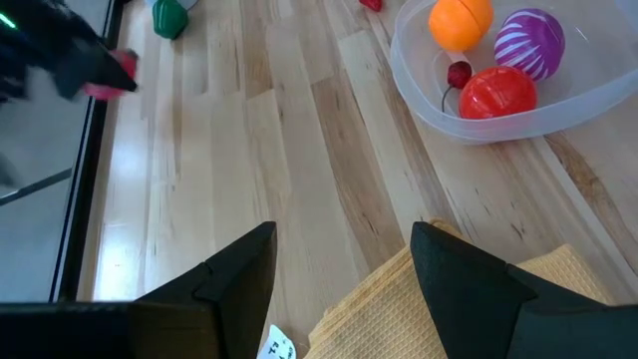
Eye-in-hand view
Input: What is the distance between the camera and the surface at column 206, row 291?
Output: It's 0.061 m away.
Input: In this image, which is closer: the surface at column 239, row 247 or the surface at column 170, row 96?
Output: The surface at column 239, row 247 is nearer.
Input: Measure the straight-line distance from the surface at column 206, row 291 to the surface at column 207, row 31.
Output: About 0.527 m apart.
Input: Depth to the surface at column 442, row 171, please.
Output: Maybe 0.282 m.
Input: Estimate how far from the lens the surface at column 207, row 31 is.
Output: 0.495 m or so.
Input: What's the depth to the surface at column 70, row 62?
Output: 0.317 m from the camera.
Input: need distance the surface at column 70, row 62 to the surface at column 442, row 171
Output: Roughly 0.373 m in a straight line.
